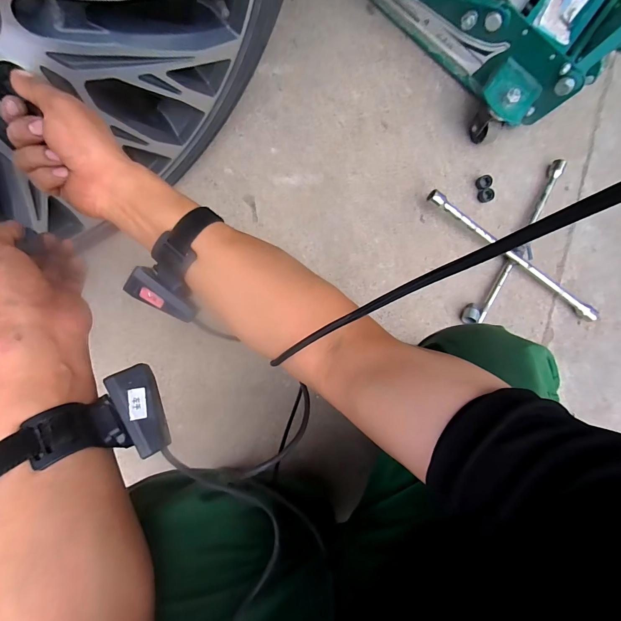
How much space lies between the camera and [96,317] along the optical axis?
55.9cm

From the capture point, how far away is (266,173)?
23.58 inches

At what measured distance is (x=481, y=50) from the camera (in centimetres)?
57.2

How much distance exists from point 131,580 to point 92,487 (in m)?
0.062

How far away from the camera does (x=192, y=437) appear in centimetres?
57.9

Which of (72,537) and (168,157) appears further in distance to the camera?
(168,157)

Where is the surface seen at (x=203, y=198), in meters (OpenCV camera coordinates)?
(-0.191, -0.199, 0.578)

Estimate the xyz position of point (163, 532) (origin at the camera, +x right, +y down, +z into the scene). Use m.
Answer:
(-0.115, 0.173, 0.253)

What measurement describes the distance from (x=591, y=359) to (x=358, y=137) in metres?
0.675

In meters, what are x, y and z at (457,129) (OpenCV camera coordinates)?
(0.288, -0.355, 0.638)

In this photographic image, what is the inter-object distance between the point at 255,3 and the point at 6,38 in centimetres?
24.9

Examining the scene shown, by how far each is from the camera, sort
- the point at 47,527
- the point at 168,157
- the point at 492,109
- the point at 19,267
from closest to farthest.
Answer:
the point at 47,527
the point at 19,267
the point at 168,157
the point at 492,109

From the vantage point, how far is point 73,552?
0.192 metres

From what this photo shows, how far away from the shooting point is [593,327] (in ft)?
2.324

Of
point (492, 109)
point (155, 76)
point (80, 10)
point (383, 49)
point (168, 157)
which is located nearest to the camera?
point (80, 10)

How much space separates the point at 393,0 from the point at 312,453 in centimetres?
86.4

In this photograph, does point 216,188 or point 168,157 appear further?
point 216,188

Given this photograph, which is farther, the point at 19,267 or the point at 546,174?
the point at 546,174

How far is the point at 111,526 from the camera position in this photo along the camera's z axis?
21.1cm

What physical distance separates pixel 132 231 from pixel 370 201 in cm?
45.2

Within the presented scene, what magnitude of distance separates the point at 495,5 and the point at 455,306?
492mm

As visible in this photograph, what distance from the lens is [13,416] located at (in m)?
0.215

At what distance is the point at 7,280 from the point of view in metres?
0.239
